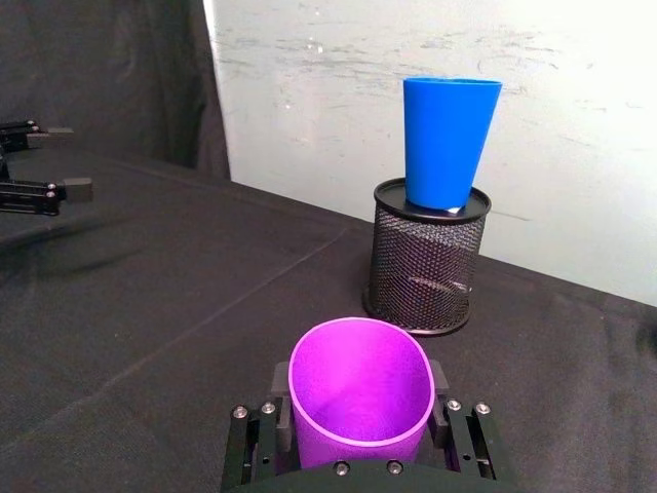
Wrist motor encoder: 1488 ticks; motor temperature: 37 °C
Operator: how far apart the spot at (374, 268) and the purple cup @ (359, 394)
(in centimeters)
Robot: Estimated: 15.4 centimetres.
Operator: So which is further, the purple cup @ (359, 394) or the spot at (209, 60)?
Robot: My answer is the spot at (209, 60).
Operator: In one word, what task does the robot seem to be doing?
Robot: Stacking
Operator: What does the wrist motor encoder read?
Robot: The wrist motor encoder reads 1488 ticks.
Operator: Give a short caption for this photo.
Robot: Robot gripper with two colourful cups
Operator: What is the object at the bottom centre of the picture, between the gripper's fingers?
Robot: A purple cup
Operator: If you stretched a string from the spot at (104, 435) straight to the spot at (375, 74), how long would it be? (in centimeters)
Robot: Roughly 68.0 centimetres.
